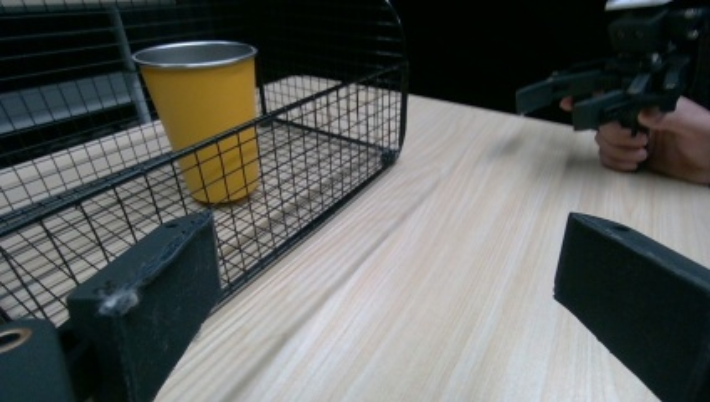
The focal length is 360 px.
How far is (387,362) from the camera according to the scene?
192mm

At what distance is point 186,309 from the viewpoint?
0.072 m

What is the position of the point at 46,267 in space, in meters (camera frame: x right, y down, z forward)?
(-0.212, 0.045, 0.247)

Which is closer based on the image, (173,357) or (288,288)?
(173,357)

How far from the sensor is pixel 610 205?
1.054ft

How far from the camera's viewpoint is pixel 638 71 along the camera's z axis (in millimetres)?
314

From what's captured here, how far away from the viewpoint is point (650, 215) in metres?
0.309

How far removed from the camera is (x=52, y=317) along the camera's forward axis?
21.2 centimetres

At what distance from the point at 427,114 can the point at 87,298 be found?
19.69 inches

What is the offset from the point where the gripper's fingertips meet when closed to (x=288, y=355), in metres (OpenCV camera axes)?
(-0.045, 0.076, 0.082)

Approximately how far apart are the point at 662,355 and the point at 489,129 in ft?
1.443

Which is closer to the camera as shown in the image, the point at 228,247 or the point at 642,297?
the point at 642,297

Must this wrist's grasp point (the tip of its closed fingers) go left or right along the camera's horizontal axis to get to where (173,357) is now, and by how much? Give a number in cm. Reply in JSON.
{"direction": "left", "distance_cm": 4.3}

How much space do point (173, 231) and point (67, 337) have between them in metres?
0.026

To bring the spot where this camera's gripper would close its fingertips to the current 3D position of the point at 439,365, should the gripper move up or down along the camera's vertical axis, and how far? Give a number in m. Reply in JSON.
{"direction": "down", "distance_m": 0.079}

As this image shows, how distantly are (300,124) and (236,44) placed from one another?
16.9 centimetres

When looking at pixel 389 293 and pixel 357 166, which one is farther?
pixel 357 166

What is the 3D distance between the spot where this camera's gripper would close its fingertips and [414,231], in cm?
17.8

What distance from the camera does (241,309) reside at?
0.222m

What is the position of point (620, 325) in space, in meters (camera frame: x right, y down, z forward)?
(0.053, 0.025, 0.071)

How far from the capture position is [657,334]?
64 mm

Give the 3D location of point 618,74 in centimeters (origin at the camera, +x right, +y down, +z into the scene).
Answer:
(24.4, -11.7, 33.4)

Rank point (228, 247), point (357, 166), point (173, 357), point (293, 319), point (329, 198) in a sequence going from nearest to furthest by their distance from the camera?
point (173, 357)
point (293, 319)
point (228, 247)
point (329, 198)
point (357, 166)

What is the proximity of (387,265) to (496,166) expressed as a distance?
19.8 centimetres

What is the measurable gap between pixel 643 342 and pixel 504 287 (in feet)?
0.590

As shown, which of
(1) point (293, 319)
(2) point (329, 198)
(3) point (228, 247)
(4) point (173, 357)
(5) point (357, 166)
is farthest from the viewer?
(5) point (357, 166)

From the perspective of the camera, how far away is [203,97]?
9.55 inches
